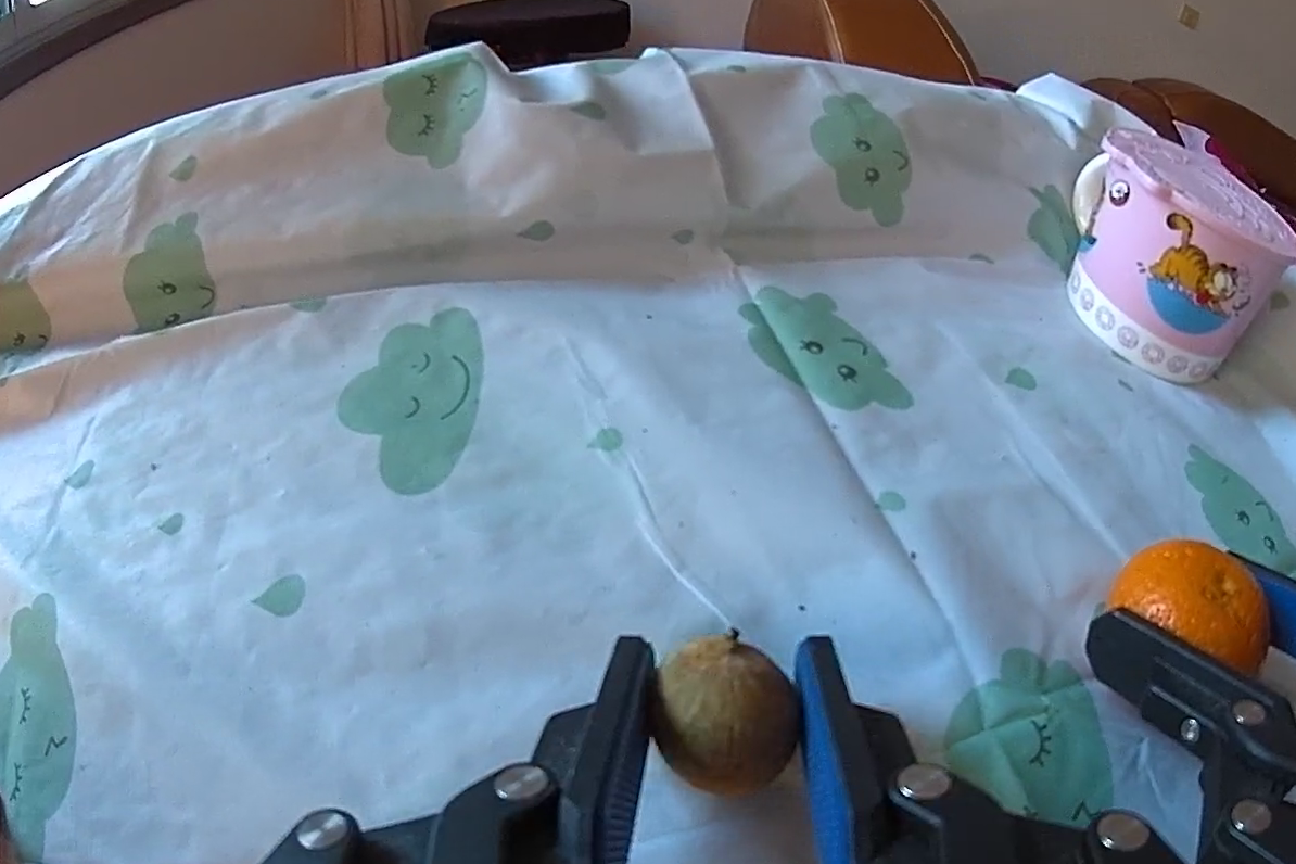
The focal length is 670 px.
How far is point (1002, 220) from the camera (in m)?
0.28
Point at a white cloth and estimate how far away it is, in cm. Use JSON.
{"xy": [263, 601], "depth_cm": 12.5}
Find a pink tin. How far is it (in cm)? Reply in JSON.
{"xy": [1179, 258], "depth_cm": 20.2}
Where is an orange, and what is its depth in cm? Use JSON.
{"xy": [1185, 587], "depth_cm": 12.1}
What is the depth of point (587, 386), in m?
0.18
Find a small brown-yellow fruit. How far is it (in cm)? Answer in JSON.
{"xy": [727, 709], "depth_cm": 10.2}
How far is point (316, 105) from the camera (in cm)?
19.2
